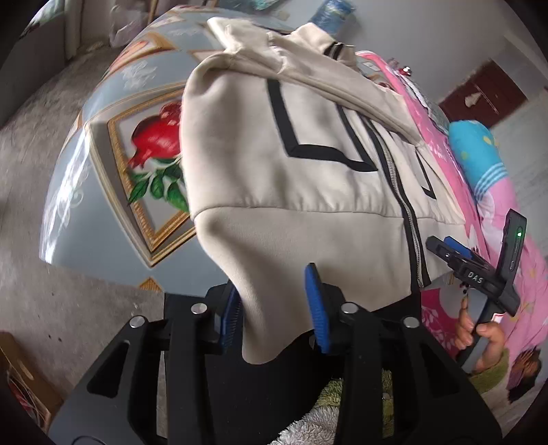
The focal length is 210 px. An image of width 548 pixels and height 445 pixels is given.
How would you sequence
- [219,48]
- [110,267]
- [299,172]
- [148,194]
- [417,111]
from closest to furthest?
1. [110,267]
2. [148,194]
3. [299,172]
4. [219,48]
5. [417,111]

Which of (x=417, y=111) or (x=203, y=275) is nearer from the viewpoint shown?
(x=203, y=275)

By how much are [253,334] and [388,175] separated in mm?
231

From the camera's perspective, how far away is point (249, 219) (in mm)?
121

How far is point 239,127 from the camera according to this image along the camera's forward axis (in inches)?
6.01

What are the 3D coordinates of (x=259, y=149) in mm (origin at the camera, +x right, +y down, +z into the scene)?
(-12, -52, 152)

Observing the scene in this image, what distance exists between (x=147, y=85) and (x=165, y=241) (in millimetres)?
148

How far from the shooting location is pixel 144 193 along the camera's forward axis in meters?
0.111

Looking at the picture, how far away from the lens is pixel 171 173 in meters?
0.123

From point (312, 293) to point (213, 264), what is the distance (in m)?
0.061

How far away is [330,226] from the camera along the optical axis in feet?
0.485

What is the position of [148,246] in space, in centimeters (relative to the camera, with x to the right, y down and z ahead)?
(-7.3, 1.6, 10.5)

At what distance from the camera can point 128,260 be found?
9.7cm

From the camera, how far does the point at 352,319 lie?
68mm

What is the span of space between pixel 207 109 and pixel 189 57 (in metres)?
0.119

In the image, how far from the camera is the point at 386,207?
194 mm

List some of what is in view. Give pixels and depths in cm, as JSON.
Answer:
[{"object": "cream zip-up jacket", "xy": [308, 192], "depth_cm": 15.2}]

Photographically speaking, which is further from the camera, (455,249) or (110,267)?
(455,249)
